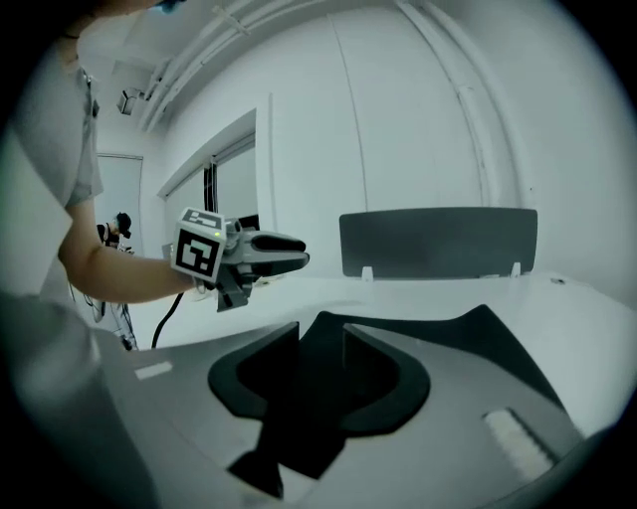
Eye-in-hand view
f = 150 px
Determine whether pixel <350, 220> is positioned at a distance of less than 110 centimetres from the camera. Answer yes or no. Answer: yes
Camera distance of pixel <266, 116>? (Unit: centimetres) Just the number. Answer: 66.5
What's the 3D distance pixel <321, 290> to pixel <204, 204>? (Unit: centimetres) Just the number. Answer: 142.7
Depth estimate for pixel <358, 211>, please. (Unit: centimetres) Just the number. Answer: 61.9
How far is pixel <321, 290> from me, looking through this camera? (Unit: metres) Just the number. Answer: 0.489
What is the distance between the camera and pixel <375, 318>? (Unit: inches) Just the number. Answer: 12.2
